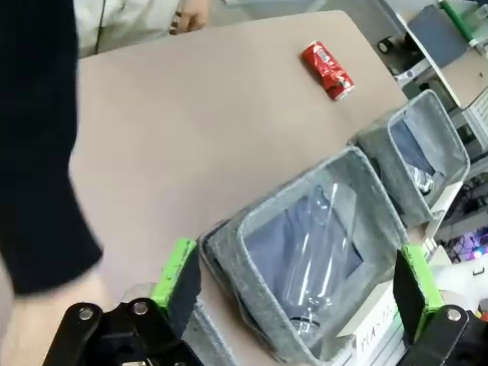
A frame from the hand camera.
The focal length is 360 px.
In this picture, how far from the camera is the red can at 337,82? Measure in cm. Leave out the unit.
73
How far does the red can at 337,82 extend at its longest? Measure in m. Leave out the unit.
0.13
